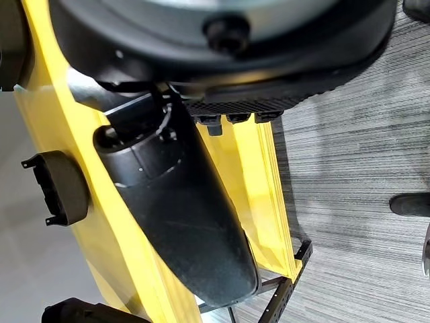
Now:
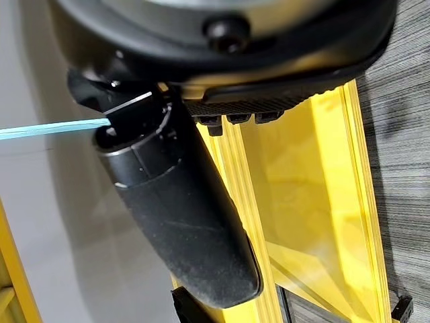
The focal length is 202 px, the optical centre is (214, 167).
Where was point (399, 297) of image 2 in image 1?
[302, 241]
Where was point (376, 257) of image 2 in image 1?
[279, 207]
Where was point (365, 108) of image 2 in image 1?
hidden
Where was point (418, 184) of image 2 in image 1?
[311, 144]
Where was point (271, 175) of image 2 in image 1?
hidden
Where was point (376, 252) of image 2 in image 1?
[279, 203]
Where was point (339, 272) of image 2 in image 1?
[253, 226]
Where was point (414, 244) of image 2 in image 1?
[310, 196]
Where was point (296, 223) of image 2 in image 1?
hidden
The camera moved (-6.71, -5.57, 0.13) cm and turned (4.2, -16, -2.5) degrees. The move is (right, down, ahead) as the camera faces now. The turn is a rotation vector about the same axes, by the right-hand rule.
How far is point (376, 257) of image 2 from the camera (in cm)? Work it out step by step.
In image 1: (279, 207)
Lens distortion: small
With the camera's turn undone = (279, 207) rotated by (-4.2, 16, 2.5) degrees = (349, 235)
Parallax in x = 349 - 376 = -27 px
Pixels from centre = 349 - 214 = 135 px
Depth = (focal length · move right - pixels from centre · move ahead) / parallax = (202 · (-6.71) - 135 · 0.13) / (-27) = (-1355.42 - 17.55) / (-27) = -1372.97 / (-27) = 50.9 cm
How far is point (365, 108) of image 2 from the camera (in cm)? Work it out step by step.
In image 1: hidden, so can't triangulate
Depth by eye ≈ 58.1 cm
